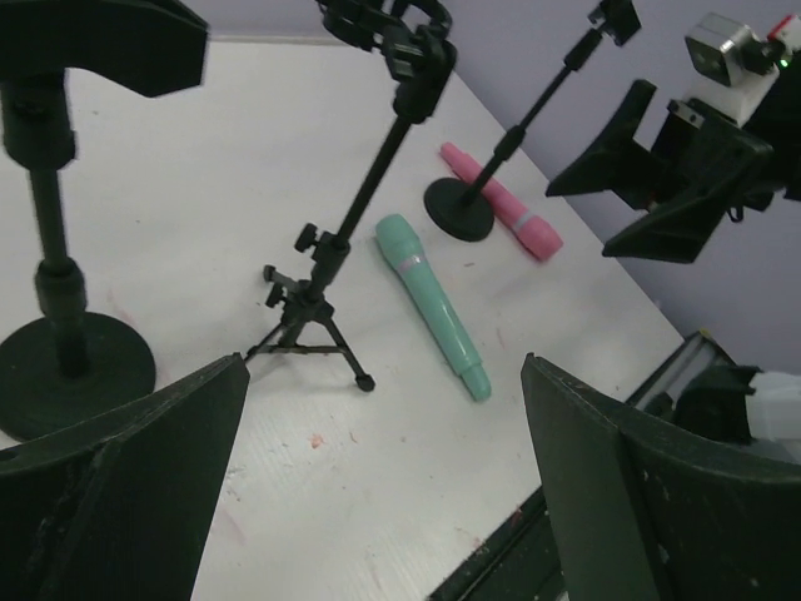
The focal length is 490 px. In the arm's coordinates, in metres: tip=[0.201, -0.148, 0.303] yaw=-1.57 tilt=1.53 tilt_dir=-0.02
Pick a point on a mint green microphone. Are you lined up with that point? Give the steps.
Mint green microphone: pixel (398, 243)
Spot straight below the gripper: (231, 548)
Error right in the picture ≈ 0.113 m
Error up in the picture ≈ 0.317 m
Picture right, in the arm's axes = (cos(yaw), sin(yaw)) = (cos(-1.57), sin(-1.57)) = (0.001, -1.000)
Picture up, in the arm's axes = (-sin(yaw), cos(yaw)) = (1.000, 0.001)
Move = error right × picture right + error up × picture up = 0.113 × (0.001, -1.000) + 0.317 × (1.000, 0.001) = (0.317, -0.113) m
Target = tip + move = (0.201, -0.148) + (0.317, -0.113) = (0.518, -0.261) m
Distance to move = √(0.317² + (-0.113)²) = 0.337 m
Lined up (within 0.02 m)? 0.337 ≥ 0.02, so no
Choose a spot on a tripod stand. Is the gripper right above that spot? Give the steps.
Tripod stand: pixel (421, 59)
Spot straight below the gripper: (231, 548)
Error right in the picture ≈ 0.006 m
Error up in the picture ≈ 0.157 m
Picture right, in the arm's axes = (cos(yaw), sin(yaw)) = (cos(-1.57), sin(-1.57)) = (0.001, -1.000)
Picture up, in the arm's axes = (-sin(yaw), cos(yaw)) = (1.000, 0.001)
Move = error right × picture right + error up × picture up = 0.006 × (0.001, -1.000) + 0.157 × (1.000, 0.001) = (0.157, -0.006) m
Target = tip + move = (0.201, -0.148) + (0.157, -0.006) = (0.358, -0.154) m
Distance to move = √(0.157² + (-0.006)²) = 0.157 m
Lined up (within 0.02 m)? 0.157 ≥ 0.02, so no
